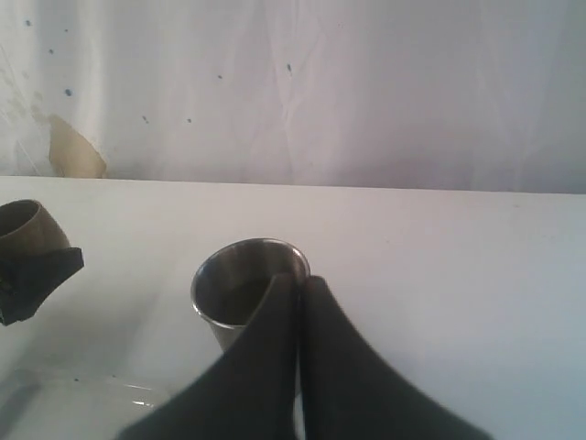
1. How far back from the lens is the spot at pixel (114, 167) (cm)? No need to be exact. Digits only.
83
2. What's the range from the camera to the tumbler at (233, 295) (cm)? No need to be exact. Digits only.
39
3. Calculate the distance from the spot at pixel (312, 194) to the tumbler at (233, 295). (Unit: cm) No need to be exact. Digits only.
30
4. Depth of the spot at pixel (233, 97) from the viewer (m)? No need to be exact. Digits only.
0.69
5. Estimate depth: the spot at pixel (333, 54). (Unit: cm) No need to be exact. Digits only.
61
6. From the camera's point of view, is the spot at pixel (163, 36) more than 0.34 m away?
yes
